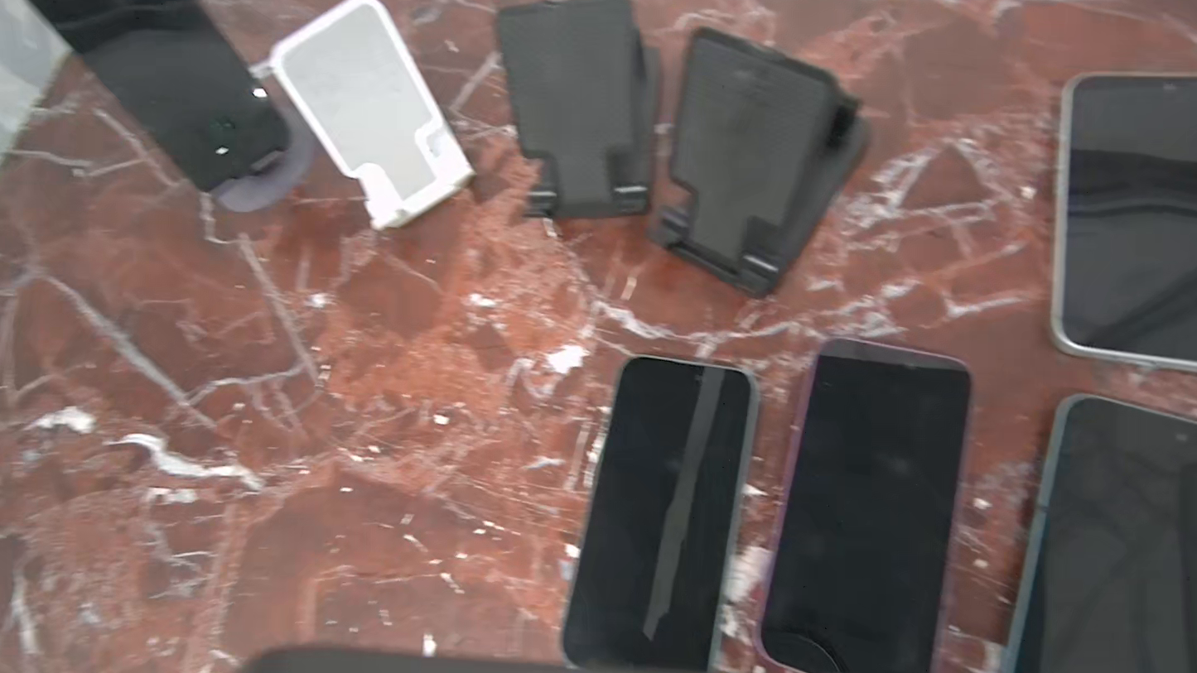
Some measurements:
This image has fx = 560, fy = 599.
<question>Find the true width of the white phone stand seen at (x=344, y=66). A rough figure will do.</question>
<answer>About 7 centimeters across.</answer>
